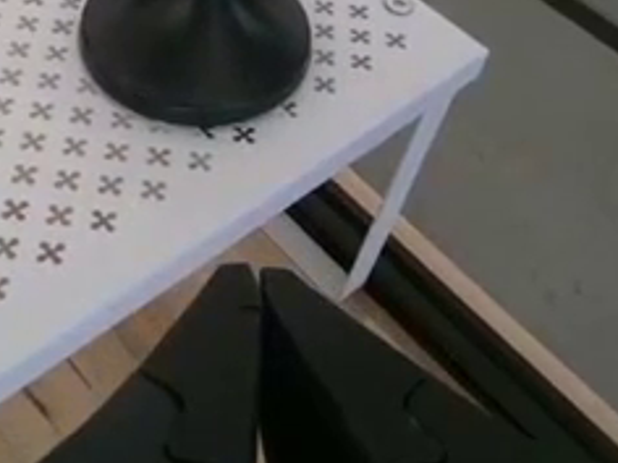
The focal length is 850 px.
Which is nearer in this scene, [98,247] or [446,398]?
[446,398]

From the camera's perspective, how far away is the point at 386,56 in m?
0.265

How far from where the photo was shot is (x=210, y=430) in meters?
0.065

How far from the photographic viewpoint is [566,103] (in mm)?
1730

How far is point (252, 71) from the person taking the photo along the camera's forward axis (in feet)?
0.768

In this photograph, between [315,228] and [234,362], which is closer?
[234,362]

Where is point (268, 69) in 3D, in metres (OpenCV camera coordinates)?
(-0.012, -0.045, 0.237)

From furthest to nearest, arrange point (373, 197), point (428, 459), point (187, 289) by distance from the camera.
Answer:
point (373, 197), point (187, 289), point (428, 459)

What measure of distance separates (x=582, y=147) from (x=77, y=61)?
1.543 meters

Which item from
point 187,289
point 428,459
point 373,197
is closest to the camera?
point 428,459

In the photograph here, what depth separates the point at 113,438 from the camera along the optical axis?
6.3cm

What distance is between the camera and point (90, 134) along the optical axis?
8.86 inches

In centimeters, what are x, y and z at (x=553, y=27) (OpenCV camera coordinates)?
(50.6, -43.3, 186.1)

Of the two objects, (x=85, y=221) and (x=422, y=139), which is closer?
(x=85, y=221)

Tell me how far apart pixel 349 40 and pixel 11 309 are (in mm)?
134

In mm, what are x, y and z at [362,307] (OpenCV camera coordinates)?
(22, 33, 397)

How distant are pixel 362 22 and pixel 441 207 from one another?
49.83 inches

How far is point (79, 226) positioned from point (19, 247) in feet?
0.052

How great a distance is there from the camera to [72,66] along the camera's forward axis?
0.777ft

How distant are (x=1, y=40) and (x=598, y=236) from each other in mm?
1432

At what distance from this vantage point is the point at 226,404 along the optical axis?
70mm

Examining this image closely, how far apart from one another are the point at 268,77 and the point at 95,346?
174 mm

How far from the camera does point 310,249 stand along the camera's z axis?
0.405 m
